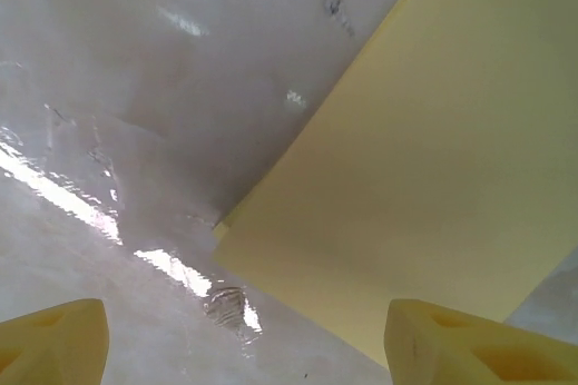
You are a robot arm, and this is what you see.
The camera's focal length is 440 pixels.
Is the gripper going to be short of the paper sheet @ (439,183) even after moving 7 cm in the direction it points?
no
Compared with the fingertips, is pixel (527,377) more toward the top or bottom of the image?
Pixel (527,377) is closer to the bottom edge than the fingertips.
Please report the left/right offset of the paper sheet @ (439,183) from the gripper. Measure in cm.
Best guess: 5.8 cm right.
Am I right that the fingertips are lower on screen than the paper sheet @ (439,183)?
Yes.
